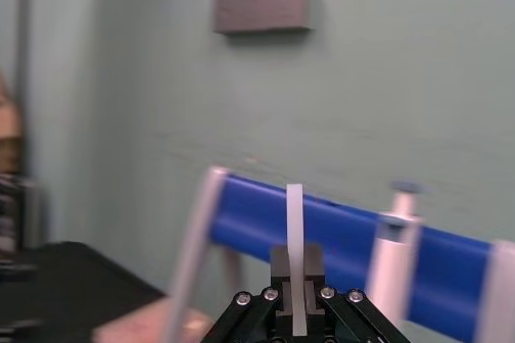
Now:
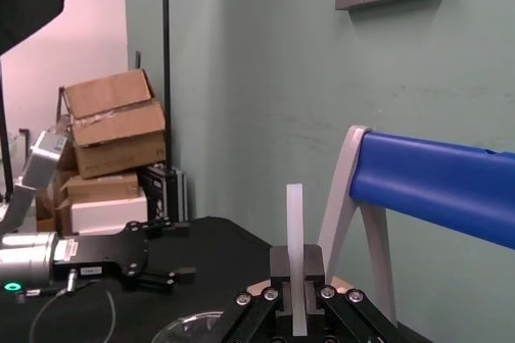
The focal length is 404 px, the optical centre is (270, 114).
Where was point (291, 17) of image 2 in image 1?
[168, 33]
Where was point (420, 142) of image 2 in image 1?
[275, 190]
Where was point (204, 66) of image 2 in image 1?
[70, 71]
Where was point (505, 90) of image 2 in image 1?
[357, 127]
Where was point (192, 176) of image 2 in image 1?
[48, 189]
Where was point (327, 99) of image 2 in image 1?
[199, 119]
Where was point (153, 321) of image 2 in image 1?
out of view
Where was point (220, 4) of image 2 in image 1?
[92, 6]
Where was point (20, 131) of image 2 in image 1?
out of view
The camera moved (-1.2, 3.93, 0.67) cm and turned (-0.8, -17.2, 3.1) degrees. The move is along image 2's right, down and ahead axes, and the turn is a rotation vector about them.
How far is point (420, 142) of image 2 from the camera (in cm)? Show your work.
In image 1: (275, 190)
Lens distortion: small
Without the rotation = (275, 190) rotated by (0.8, 17.2, -3.1) degrees = (405, 184)
Shift in y = 184 - 142 = 42 px
Pixels from centre = 184 - 114 = 70 px
Depth = (focal length * move down - pixels from centre * move ahead) / shift = (404 * 3.93 - 70 * 0.67) / 42 = (1587.72 - 46.9) / 42 = 1540.82 / 42 = 36.7 cm
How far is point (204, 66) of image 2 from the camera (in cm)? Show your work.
In image 1: (70, 71)
Lens distortion: small
Without the rotation = (70, 71) rotated by (0.8, 17.2, -3.1) degrees = (203, 76)
Shift in y = 76 - 66 = 10 px
Pixels from centre = 76 - 114 = -38 px
Depth = (focal length * move down - pixels from centre * move ahead) / shift = (404 * 3.93 - (-38) * 0.67) / 10 = (1587.72 - (-25.46)) / 10 = 1613.18 / 10 = 161.3 cm
